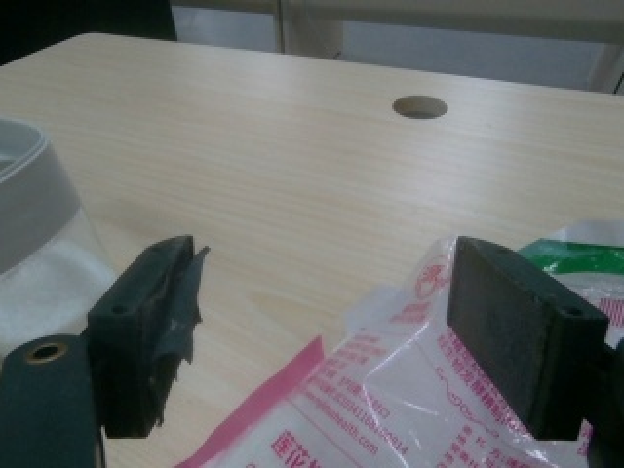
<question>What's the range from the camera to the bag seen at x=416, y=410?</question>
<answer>It's about 137 millimeters away.</answer>
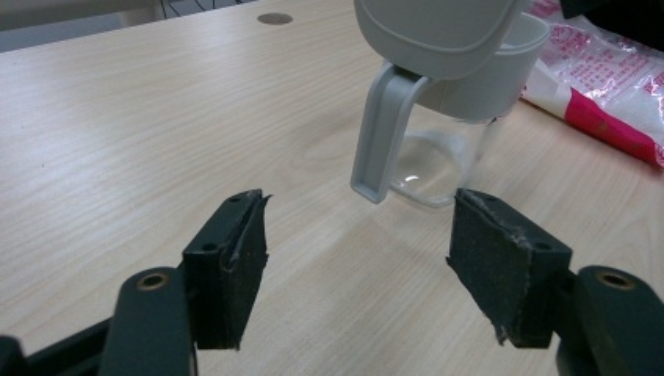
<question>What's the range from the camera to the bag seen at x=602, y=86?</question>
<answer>It's about 287 millimeters away.</answer>
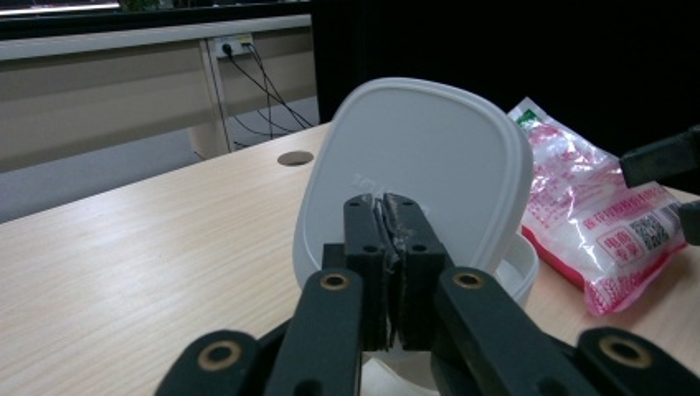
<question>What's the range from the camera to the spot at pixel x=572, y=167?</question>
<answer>It's about 316 millimeters away.</answer>
